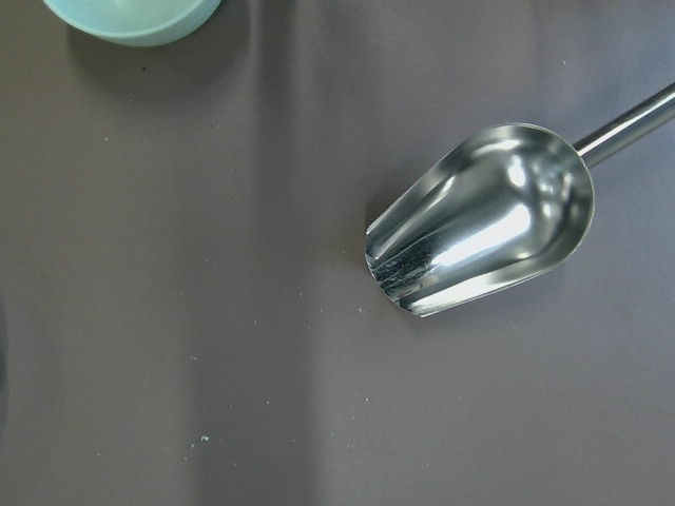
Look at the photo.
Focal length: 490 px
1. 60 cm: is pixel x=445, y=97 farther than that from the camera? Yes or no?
No.
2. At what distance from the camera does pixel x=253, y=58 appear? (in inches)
14 in.
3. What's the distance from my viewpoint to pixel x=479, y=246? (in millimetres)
315 mm.
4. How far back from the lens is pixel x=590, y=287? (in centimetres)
33 cm.
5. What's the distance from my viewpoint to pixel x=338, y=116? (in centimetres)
35 cm.
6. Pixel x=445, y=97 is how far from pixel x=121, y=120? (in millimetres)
233 mm.
